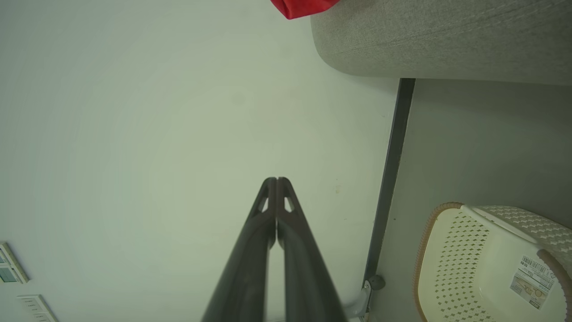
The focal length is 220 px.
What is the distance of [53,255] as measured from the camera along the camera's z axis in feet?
2.087

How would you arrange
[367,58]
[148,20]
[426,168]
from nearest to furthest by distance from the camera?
[367,58] → [148,20] → [426,168]

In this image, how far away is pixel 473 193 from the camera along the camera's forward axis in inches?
18.87

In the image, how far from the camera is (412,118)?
25.16 inches

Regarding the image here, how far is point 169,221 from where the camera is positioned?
2.215ft

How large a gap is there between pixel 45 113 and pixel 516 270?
1.068 meters

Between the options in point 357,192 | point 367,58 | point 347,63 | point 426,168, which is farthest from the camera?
point 357,192

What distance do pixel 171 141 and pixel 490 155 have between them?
737 millimetres

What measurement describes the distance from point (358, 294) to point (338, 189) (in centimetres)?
57.7

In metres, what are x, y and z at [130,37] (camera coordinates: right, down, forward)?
(-0.336, -0.304, 0.460)

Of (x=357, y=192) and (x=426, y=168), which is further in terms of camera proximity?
(x=357, y=192)

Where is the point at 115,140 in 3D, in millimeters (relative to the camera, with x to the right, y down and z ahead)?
(-430, -93, 546)

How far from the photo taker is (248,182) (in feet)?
2.202

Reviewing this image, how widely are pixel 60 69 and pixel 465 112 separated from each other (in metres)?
0.906

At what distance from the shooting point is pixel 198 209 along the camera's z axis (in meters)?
0.677

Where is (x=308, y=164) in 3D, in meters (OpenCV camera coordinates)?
(0.069, -0.041, 0.676)

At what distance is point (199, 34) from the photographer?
0.486 m

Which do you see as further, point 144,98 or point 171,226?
point 171,226

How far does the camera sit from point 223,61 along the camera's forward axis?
1.708 feet

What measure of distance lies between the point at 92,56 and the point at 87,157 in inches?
9.72

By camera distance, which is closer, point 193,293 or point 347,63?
point 347,63

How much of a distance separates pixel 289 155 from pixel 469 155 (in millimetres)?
439

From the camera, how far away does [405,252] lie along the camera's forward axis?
0.717 m
